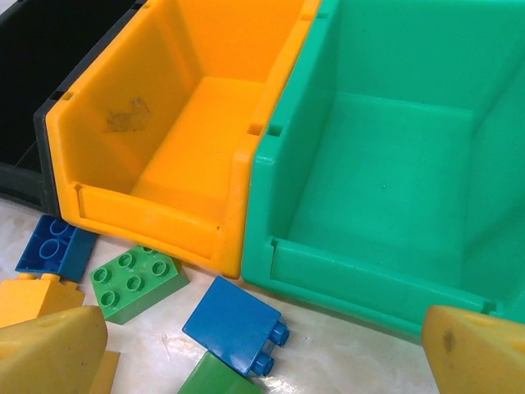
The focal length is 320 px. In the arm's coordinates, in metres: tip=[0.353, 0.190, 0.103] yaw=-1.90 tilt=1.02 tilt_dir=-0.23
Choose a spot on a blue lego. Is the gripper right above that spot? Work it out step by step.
Blue lego: at (234, 324)
Where the gripper would land: (292, 357)
Gap right in the image ≈ -0.025 m
Gap up in the image ≈ 0.012 m
Image right, in the arm's axes = (cos(yaw), sin(yaw)) = (cos(-1.90), sin(-1.90)) = (-0.323, -0.946)
Image up, in the arm's axes = (-sin(yaw), cos(yaw)) = (0.946, -0.323)
Move = gap right × image right + gap up × image up = -0.025 × (-0.323, -0.946) + 0.012 × (0.946, -0.323) = (0.019, 0.020) m
New position = tip + move = (0.353, 0.190) + (0.019, 0.020) = (0.372, 0.210) m
Distance to move = √(0.019² + 0.020²) = 0.028 m
Lined up (within 0.02 m)? 0.028 ≥ 0.02, so no
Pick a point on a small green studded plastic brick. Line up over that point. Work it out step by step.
Small green studded plastic brick: at (130, 283)
Where the gripper would land: (292, 357)
Gap right in the image ≈ -0.089 m
Gap up in the image ≈ 0.038 m
Image right, in the arm's axes = (cos(yaw), sin(yaw)) = (cos(-1.90), sin(-1.90)) = (-0.323, -0.946)
Image up, in the arm's axes = (-sin(yaw), cos(yaw)) = (0.946, -0.323)
Move = gap right × image right + gap up × image up = -0.089 × (-0.323, -0.946) + 0.038 × (0.946, -0.323) = (0.065, 0.072) m
New position = tip + move = (0.353, 0.190) + (0.065, 0.072) = (0.418, 0.262) m
Distance to move = √(0.065² + 0.072²) = 0.097 m
Lined up before the move (within 0.02 m)? 0.097 ≥ 0.02, so no
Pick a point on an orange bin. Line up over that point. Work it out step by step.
Orange bin: at (156, 133)
Where the gripper would land: (292, 357)
Gap right in the image ≈ -0.096 m
Gap up in the image ≈ 0.158 m
Image right, in the arm's axes = (cos(yaw), sin(yaw)) = (cos(-1.90), sin(-1.90)) = (-0.323, -0.946)
Image up, in the arm's axes = (-sin(yaw), cos(yaw)) = (0.946, -0.323)
Move = gap right × image right + gap up × image up = -0.096 × (-0.323, -0.946) + 0.158 × (0.946, -0.323) = (0.180, 0.040) m
New position = tip + move = (0.353, 0.190) + (0.180, 0.040) = (0.533, 0.230) m
Distance to move = √(0.180² + 0.040²) = 0.184 m
Lined up before the move (within 0.02 m)? 0.184 ≥ 0.02, so no
